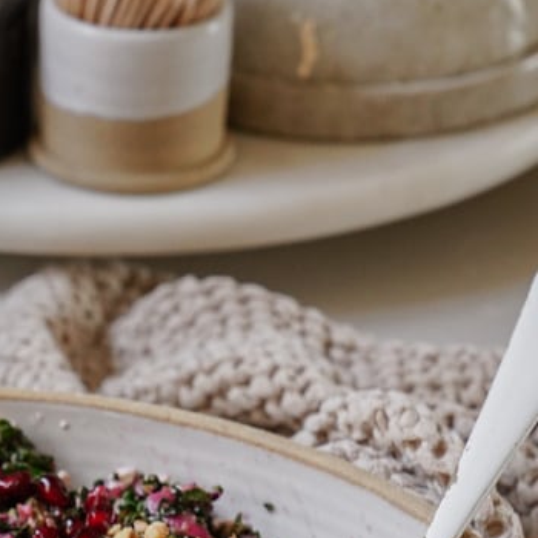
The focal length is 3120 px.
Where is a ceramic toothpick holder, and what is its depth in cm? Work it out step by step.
Pixel: (131, 102)
Edge pixels: (37, 89), (225, 112)
Span in pixels = √((225 − 37)² + (112 − 89)²) = 189 px
Real span ≈ 6.3 cm
Depth = focal length × real span / span in pixels = 3120 × 6.3 / 189 = 104.0 cm
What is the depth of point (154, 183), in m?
1.041
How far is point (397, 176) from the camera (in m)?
1.055
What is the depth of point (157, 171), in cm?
104.3
